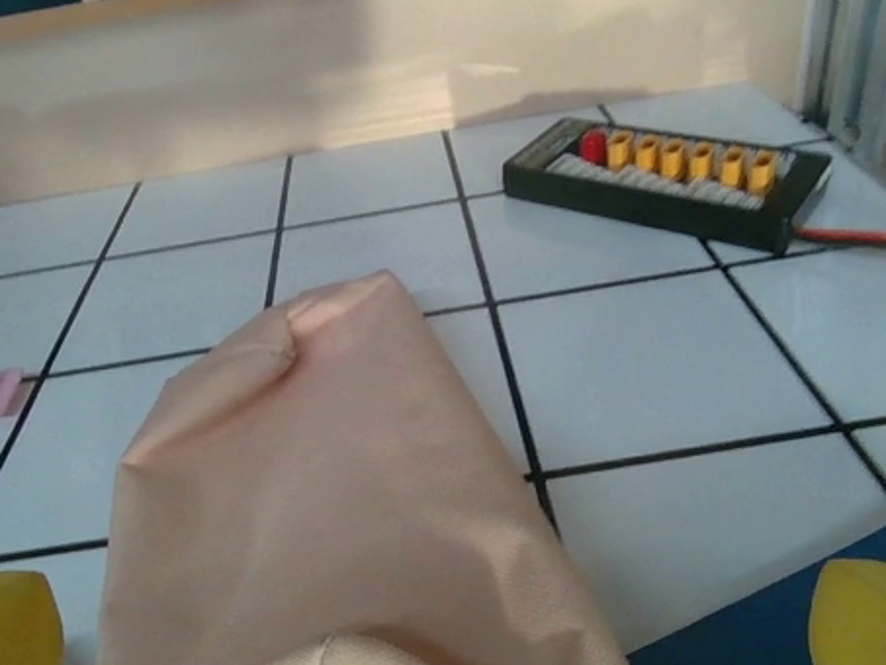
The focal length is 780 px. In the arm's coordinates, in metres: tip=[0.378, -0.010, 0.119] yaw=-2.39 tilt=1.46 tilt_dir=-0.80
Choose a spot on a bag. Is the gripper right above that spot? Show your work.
Bag: at (349, 603)
Spot straight below the gripper: below the picture
Error right in the picture: about -0.029 m
Error up in the picture: about 0.061 m
Picture right, in the arm's axes = (cos(yaw), sin(yaw)) = (cos(-2.39), sin(-2.39)) = (-0.731, -0.683)
Picture up, in the arm's axes = (-sin(yaw), cos(yaw)) = (0.683, -0.731)
Move = error right * picture right + error up * picture up = -0.029 * (-0.731, -0.683) + 0.061 * (0.683, -0.731) = (0.063, -0.025) m
New position = tip + move = (0.378, -0.010) + (0.063, -0.025) = (0.441, -0.035) m
Distance to move = sqrt(0.063^2 + (-0.025)^2) = 0.068 m
Lined up (within 0.02 m)? 0.068 >= 0.02, so no
